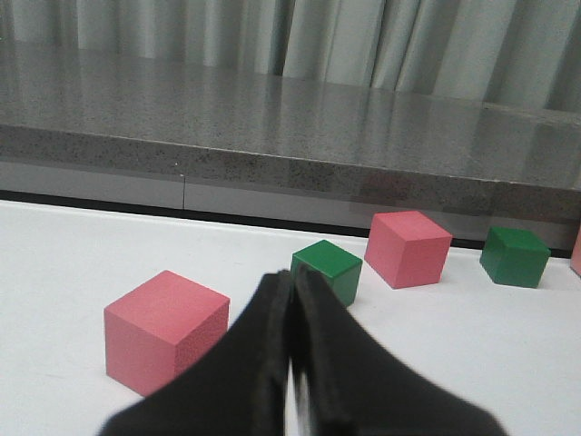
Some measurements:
If the camera image is displayed rotated a half-turn, which side, left or right, would the pink cube seen at (x=162, y=326) be on relative to the green cube seen at (x=339, y=267)? right
If someone accidentally deleted half the image and the pink cube seen at (x=162, y=326) vanished, which half went, left or right? left
If the green cube seen at (x=339, y=267) were slid right in the camera's view with the gripper held still, would the two get closer? no
